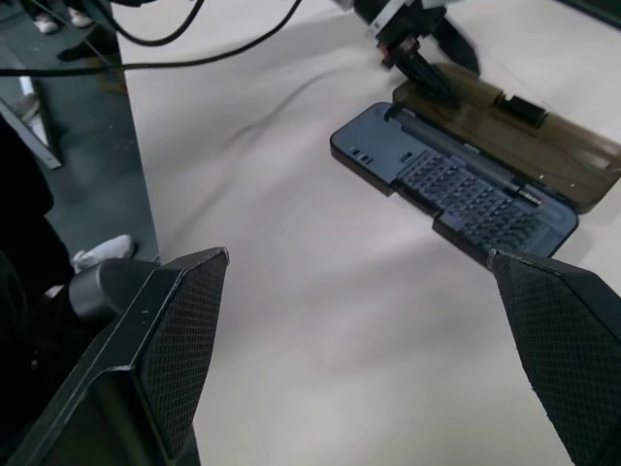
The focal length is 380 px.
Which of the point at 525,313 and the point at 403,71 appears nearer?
the point at 525,313

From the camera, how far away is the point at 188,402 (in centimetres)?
7.3

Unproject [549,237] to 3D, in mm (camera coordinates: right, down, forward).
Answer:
(172, 4, 268)

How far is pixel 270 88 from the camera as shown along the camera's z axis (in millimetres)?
393

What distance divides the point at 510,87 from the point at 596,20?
0.488 feet

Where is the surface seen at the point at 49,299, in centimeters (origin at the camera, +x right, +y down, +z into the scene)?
(-28.9, 7.6, 42.9)

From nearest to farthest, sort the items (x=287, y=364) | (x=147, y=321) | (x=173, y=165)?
(x=147, y=321), (x=287, y=364), (x=173, y=165)

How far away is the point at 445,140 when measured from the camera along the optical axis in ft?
1.074

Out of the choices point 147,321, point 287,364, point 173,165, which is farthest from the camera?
point 173,165

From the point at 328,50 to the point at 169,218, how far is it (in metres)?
0.249

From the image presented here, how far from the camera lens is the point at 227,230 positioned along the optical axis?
0.307 m

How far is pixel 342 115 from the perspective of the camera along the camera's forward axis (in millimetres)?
364

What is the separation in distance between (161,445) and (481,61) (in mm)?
428

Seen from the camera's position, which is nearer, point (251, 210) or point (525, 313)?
point (525, 313)

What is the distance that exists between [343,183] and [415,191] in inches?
2.32

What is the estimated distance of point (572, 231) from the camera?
0.271m

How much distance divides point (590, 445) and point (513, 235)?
0.756 feet

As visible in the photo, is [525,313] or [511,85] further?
[511,85]

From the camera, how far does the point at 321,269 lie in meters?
0.279

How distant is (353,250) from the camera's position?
0.936ft

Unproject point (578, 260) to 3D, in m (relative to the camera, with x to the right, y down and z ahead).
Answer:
(0.187, 0.019, 0.261)

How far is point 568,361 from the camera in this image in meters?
0.072
